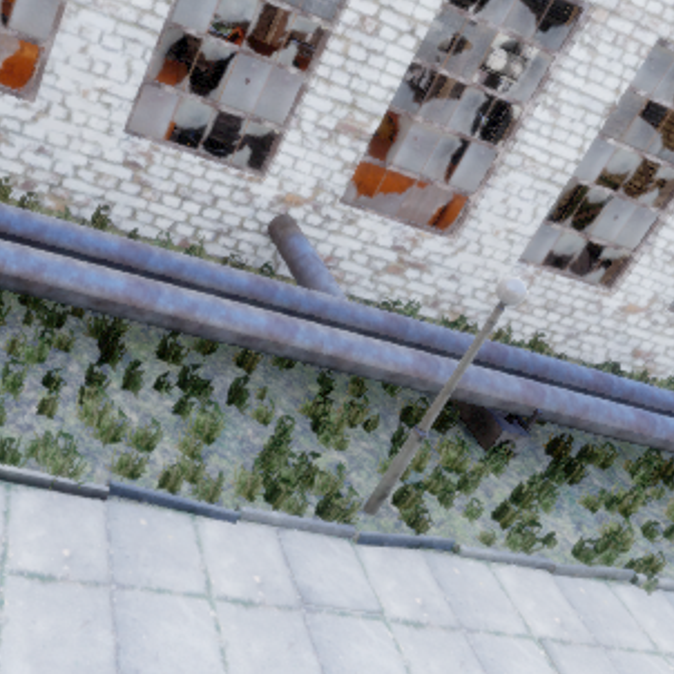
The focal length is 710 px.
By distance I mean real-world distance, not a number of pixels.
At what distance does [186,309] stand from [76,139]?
15.3 ft

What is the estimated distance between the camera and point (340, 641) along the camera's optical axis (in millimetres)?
7717

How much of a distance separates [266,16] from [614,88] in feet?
60.7

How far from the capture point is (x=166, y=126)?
1470 centimetres

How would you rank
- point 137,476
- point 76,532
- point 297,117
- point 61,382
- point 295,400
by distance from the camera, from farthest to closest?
point 297,117
point 295,400
point 61,382
point 137,476
point 76,532

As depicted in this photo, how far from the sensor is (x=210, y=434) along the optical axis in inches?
353

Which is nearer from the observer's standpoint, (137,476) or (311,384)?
(137,476)

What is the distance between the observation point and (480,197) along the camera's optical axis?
15228 mm

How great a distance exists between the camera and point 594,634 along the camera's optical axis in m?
10.0

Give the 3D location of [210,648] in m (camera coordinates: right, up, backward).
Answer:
(-1.19, -2.69, -6.81)

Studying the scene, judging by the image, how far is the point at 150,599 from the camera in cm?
684

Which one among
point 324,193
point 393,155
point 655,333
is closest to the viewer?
point 324,193

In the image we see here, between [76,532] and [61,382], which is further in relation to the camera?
[61,382]

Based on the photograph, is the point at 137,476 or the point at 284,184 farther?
the point at 284,184

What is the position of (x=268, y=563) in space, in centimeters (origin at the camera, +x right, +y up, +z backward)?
(-80, -230, -802)

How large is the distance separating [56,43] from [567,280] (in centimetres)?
1211

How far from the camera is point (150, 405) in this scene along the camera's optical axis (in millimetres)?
9072

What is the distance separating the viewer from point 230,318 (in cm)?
939

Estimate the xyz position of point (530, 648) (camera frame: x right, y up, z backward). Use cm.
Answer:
(194, -327, -918)

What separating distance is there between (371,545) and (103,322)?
170 inches

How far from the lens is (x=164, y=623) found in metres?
6.73

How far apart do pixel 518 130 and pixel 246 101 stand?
14.2 m

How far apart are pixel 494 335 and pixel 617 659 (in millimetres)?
8148
